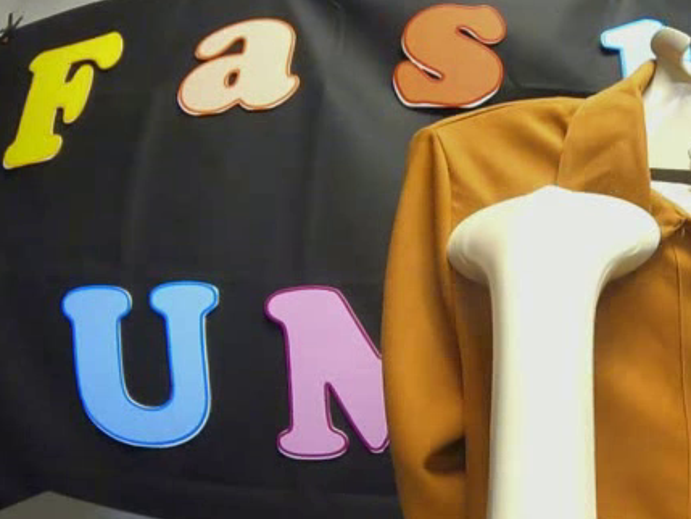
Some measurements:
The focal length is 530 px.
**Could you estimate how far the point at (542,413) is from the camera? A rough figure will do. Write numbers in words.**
Twelve centimetres.

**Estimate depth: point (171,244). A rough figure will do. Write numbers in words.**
Eighty-seven centimetres.

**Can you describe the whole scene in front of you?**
Colorful cutout letters are fixed in two rows on a black backdrop. A mustard-brown jacket hangs on the right, covering part of the lettering, and a white T-shaped object stands in front of it.

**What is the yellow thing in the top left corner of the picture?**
It is a yellow cutout of the letter F.

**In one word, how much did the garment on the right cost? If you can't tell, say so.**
Unknown

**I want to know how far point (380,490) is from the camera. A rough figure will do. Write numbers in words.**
Seventy-seven centimetres.

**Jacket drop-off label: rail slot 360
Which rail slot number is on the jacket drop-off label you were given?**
Rail slot 360

